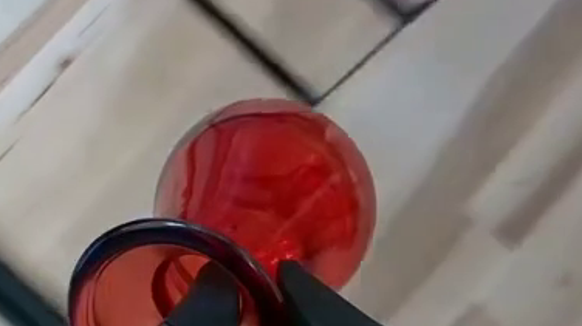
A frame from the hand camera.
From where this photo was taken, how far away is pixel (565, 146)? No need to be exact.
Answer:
About 36 centimetres.
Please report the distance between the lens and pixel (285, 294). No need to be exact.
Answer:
Somewhere near 9 centimetres.
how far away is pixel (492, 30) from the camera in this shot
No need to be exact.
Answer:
36 centimetres from the camera.
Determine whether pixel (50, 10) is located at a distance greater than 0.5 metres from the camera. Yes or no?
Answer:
no
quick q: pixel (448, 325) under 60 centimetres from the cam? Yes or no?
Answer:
yes
